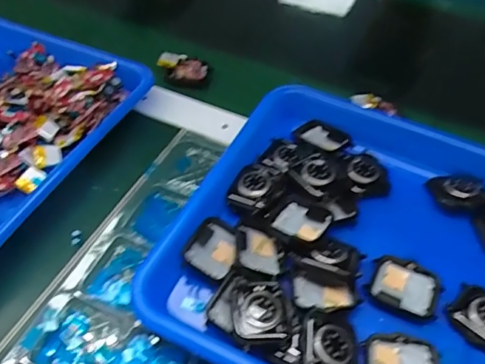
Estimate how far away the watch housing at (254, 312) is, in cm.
29.1
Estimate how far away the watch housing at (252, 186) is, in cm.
35.1
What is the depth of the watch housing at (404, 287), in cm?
31.0
